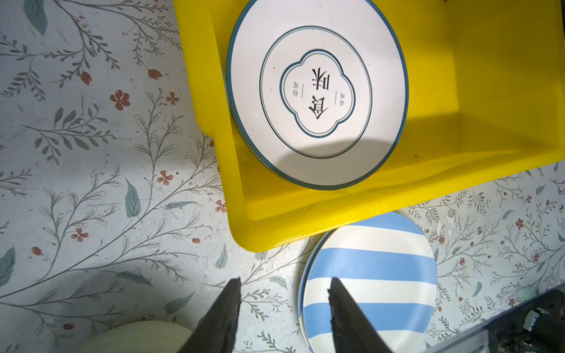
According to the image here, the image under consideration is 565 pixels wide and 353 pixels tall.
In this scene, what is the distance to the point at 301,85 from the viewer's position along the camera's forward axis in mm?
215

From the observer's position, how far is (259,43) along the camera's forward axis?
0.646ft

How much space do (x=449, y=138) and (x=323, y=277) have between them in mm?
265

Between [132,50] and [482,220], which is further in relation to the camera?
[482,220]

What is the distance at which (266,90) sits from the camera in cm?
20.6

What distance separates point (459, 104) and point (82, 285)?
50.5cm

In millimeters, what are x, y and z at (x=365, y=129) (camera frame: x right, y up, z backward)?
(97, 52, -234)

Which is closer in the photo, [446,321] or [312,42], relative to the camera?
[312,42]

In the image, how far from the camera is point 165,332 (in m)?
0.169

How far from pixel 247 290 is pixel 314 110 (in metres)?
0.204

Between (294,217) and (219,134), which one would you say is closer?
(219,134)

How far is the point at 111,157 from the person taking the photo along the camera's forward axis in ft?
0.622

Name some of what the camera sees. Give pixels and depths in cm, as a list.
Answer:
- blue-white striped plate [372, 275]: 26.5 cm
- white emblem plate [316, 91]: 22.0 cm

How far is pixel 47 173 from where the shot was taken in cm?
17.7

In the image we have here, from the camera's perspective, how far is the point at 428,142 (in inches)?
11.22

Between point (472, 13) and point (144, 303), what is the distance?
0.515m

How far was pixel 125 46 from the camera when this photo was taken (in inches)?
7.48

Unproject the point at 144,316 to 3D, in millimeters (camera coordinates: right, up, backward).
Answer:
(-141, -133, -201)
